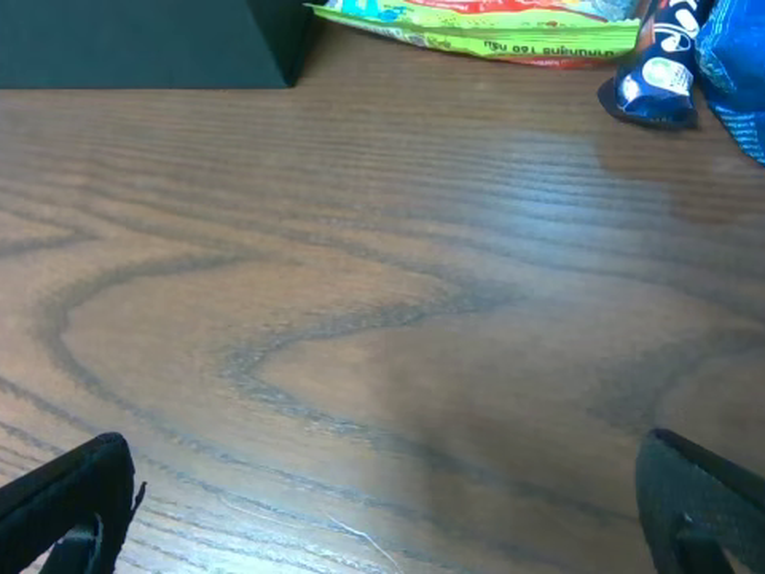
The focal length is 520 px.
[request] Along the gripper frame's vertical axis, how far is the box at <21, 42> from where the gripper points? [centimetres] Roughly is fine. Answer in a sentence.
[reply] It's 8 centimeters up in the gripper's frame.
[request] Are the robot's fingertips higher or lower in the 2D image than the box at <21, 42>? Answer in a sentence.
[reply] The robot's fingertips are lower in the 2D image.
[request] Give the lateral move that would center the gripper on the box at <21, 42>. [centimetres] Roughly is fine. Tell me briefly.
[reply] Looks like 19 centimeters to the left.
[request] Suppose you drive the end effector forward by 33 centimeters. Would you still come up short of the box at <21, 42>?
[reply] No.
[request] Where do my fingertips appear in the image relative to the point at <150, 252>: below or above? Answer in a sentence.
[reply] The fingertips appear below the point at <150, 252> in the image.
